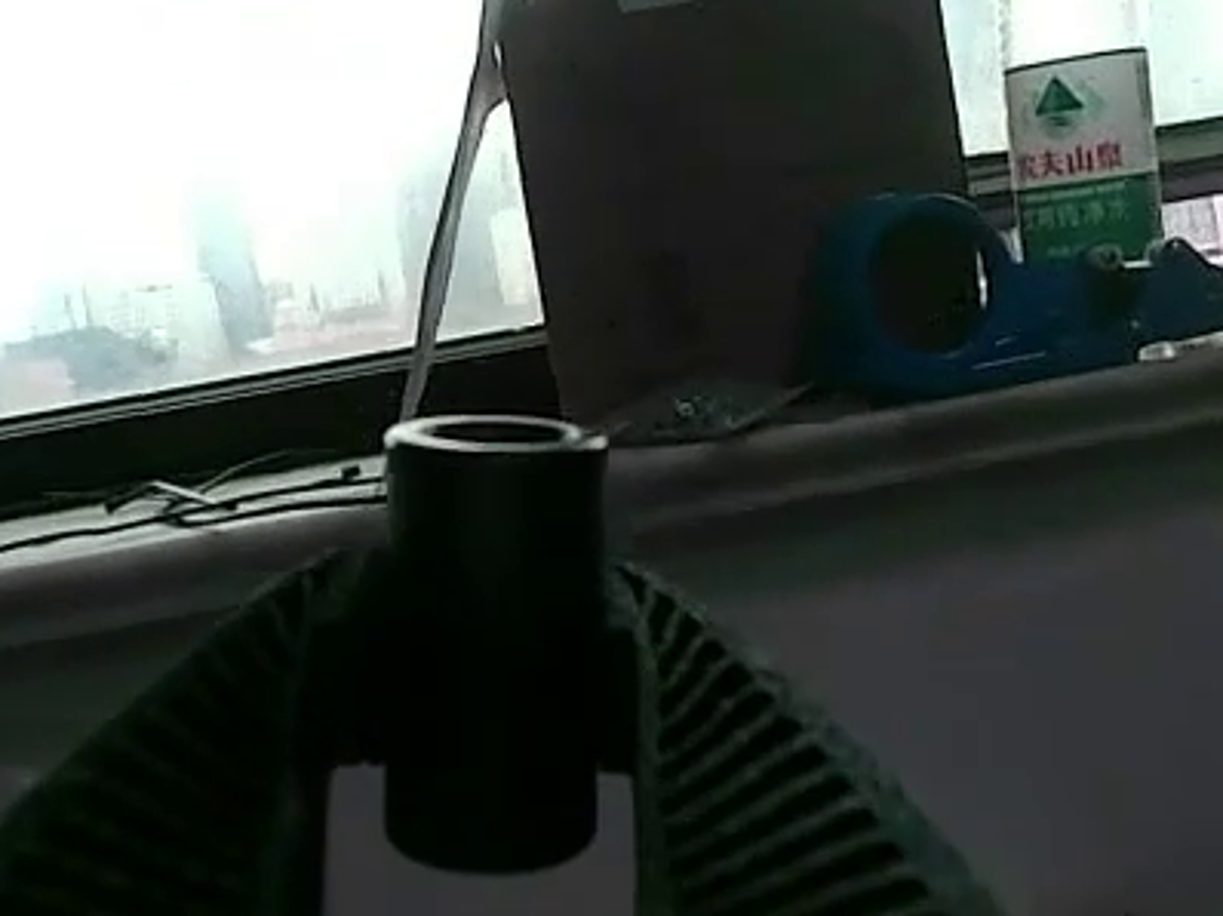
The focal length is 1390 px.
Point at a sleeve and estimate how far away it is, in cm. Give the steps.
Position in the image: (499, 662)
Opposite edges: (364, 638), (610, 651)
Apparent size = sqrt((610 - 364)^2 + (651 - 638)^2) = 246 px
Real size: about 2.3 cm
Depth = focal length * real size / apparent size = 1390 * 2.3 / 246 = 13.0 cm
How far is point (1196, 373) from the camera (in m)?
0.560
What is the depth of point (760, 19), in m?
0.575
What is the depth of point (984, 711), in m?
0.575
